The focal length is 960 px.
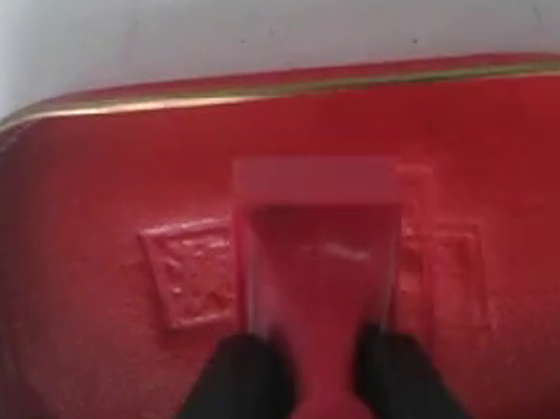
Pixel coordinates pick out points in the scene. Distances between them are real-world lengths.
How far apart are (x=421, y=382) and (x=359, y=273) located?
1.6 centimetres

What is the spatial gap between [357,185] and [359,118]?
0.056 m

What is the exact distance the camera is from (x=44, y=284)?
18.8 centimetres

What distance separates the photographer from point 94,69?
18.6cm

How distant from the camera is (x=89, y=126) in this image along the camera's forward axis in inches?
7.05

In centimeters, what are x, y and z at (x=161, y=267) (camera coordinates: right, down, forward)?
(-2.3, 1.1, 18.5)

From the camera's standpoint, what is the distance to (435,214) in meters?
0.178

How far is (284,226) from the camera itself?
0.113 m

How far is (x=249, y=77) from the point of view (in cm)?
18.1

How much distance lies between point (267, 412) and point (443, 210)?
0.275 feet

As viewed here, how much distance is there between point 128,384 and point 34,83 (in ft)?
0.202

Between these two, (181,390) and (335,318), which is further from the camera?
(181,390)

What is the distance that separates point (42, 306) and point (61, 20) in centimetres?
5.5

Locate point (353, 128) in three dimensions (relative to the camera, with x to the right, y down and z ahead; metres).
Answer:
(0.013, -0.015, 0.175)

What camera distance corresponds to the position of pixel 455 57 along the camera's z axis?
17.7 centimetres

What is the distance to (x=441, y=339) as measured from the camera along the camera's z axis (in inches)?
7.27

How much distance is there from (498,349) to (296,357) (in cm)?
8.8

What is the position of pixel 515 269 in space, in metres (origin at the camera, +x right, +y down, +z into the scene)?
(0.044, 0.011, 0.180)

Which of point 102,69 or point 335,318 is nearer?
point 335,318

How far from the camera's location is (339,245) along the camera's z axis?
0.113m

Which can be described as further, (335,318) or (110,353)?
(110,353)
